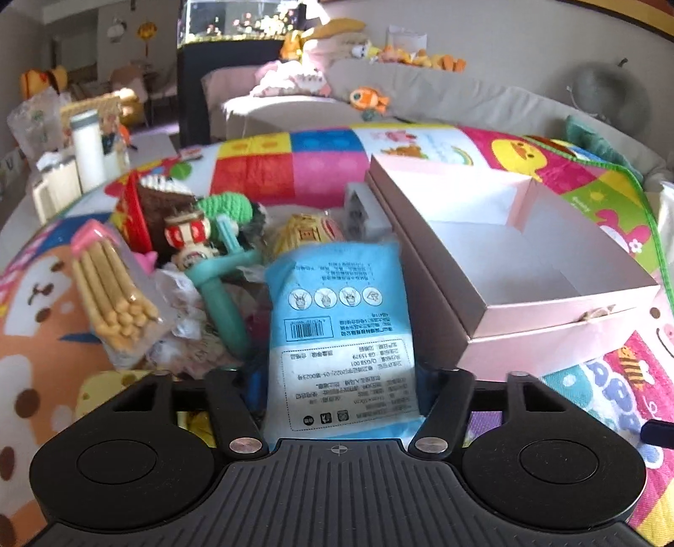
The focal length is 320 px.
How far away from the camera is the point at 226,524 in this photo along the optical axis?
0.038m

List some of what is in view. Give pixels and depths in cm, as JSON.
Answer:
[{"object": "white bottle", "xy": [88, 147], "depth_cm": 43.8}, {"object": "teal handled toy", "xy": [223, 312], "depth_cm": 15.7}, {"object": "open pink box", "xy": [518, 269], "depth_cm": 26.2}]

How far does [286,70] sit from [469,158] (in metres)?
1.753

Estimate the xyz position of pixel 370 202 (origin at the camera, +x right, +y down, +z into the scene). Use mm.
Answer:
(23, -55, 225)

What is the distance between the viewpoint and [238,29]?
5.690 ft

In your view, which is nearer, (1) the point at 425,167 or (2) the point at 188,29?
(1) the point at 425,167

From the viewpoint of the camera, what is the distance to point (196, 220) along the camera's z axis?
0.184m

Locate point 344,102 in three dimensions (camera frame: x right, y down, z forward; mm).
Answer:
(29, -946, 1522)

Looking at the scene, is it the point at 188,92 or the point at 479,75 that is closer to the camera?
the point at 479,75

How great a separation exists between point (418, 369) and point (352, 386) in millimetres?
25

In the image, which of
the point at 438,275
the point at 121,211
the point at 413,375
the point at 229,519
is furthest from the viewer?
the point at 121,211

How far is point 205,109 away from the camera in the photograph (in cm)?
184.8

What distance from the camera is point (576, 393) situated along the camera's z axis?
155mm

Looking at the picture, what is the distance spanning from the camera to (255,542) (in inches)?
1.40

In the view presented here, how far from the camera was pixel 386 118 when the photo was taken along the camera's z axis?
50.47 inches

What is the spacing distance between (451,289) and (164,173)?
370mm

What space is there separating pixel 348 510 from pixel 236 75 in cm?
224.7

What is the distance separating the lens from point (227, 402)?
7.6 cm
